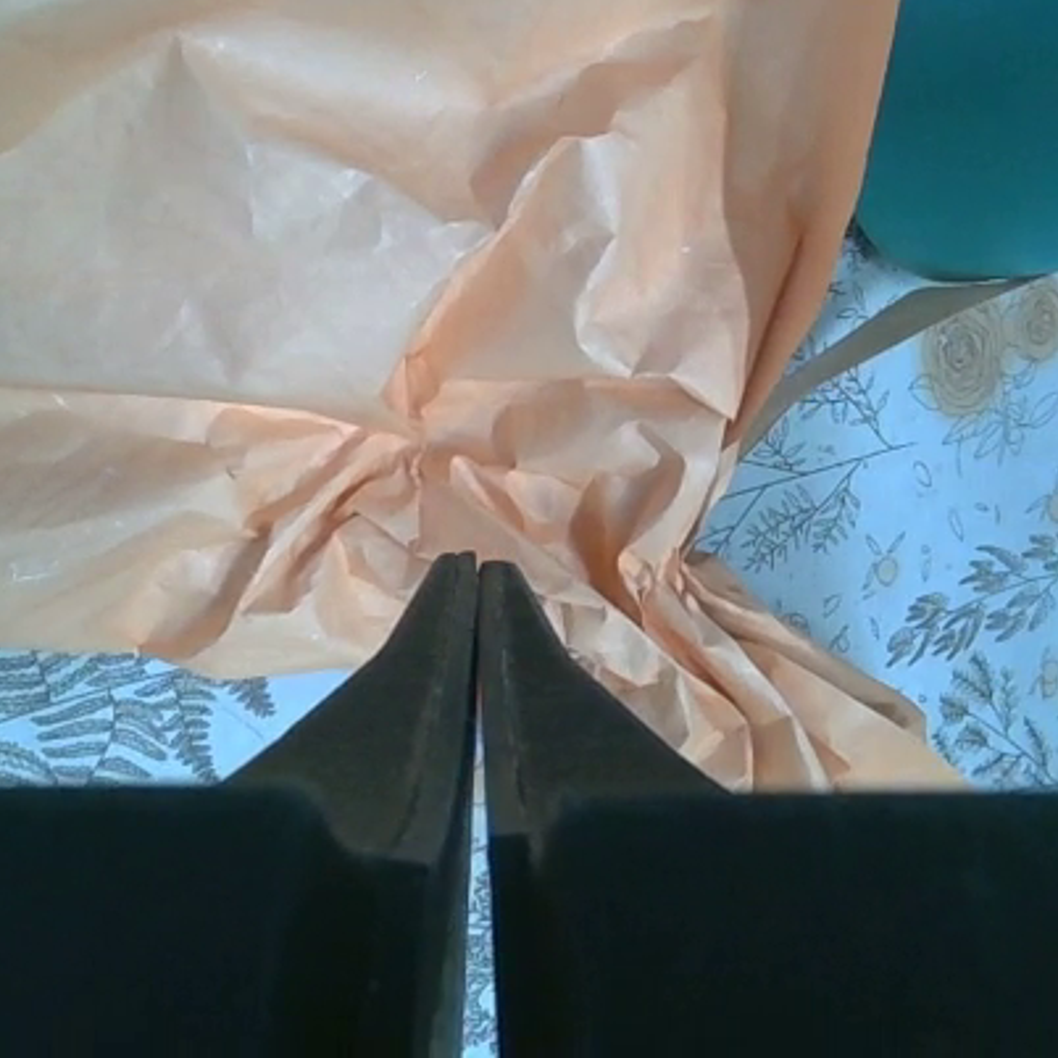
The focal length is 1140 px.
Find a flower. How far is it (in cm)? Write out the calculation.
Position in the image: (964, 346)
Edges: (957, 317), (973, 415)
Size in pixels = sqrt((973 - 957)**2 + (415 - 317)**2) = 99 px
Real size ~ 3.3 cm
Depth = focal length * real size / size in pixels = 1140 * 3.3 / 99 = 38.0 cm
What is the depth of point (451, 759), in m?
0.083
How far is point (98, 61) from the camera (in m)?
0.171
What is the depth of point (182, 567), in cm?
22.6
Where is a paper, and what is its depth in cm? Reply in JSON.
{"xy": [119, 214], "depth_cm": 18.4}
